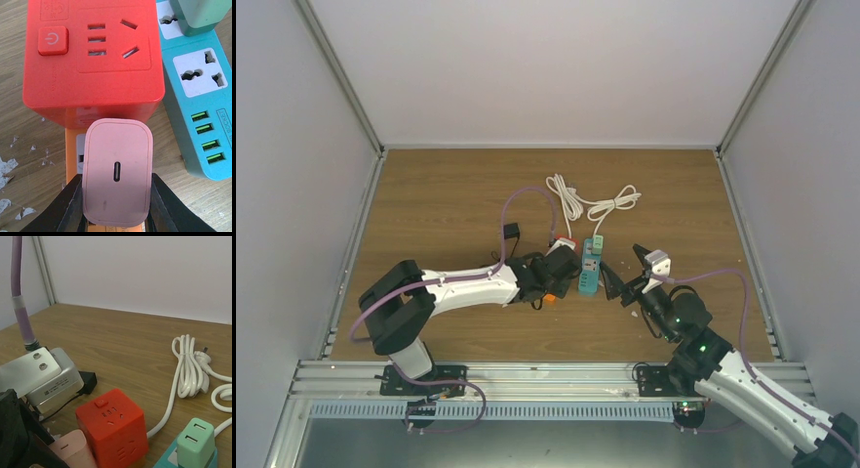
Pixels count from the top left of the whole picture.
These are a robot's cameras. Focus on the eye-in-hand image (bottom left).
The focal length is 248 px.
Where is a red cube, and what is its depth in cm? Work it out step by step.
Pixel: (116, 427)
Edge pixels: (88, 445), (144, 420)
Size in pixels = √((144 − 88)² + (445 − 420)²) = 61 px
Actual size ≈ 6.3 cm
Depth = focal length × actual size ÷ size in pixels = 248 × 6.3 ÷ 61 = 25.6 cm
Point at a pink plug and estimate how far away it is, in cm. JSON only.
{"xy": [69, 454], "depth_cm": 23.3}
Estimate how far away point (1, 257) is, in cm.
78.7
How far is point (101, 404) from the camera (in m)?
0.278
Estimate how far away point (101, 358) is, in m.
0.543
